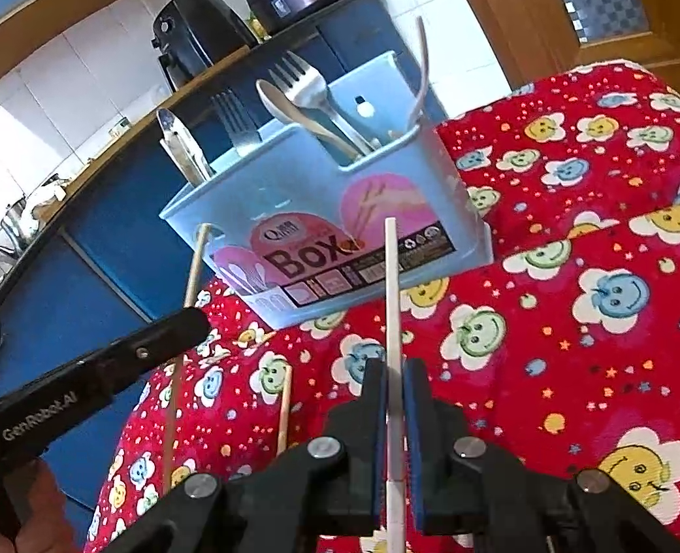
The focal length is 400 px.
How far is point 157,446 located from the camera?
315 mm

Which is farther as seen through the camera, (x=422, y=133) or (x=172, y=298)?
(x=172, y=298)

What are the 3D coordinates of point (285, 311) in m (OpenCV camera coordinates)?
(-0.042, 0.026, 0.303)

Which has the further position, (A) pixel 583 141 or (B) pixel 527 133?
(B) pixel 527 133

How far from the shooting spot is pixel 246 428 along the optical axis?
265mm

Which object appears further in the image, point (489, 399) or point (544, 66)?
point (544, 66)

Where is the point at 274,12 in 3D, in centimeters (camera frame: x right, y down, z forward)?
(-23.9, -84.1, 107.6)

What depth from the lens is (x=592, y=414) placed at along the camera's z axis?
0.130 metres

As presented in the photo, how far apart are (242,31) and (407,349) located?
112.2cm

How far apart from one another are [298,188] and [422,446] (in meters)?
0.170

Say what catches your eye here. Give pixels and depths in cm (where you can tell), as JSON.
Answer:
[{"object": "white chopstick", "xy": [392, 299]}, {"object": "box", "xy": [325, 220], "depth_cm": 23.0}]

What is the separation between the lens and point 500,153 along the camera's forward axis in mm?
325

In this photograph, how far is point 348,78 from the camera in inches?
9.02

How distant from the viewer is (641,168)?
7.95 inches

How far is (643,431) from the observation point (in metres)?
0.110

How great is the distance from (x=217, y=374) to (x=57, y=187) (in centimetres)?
45.7

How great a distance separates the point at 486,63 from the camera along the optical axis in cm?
119.9

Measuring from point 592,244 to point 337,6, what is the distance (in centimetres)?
116.1
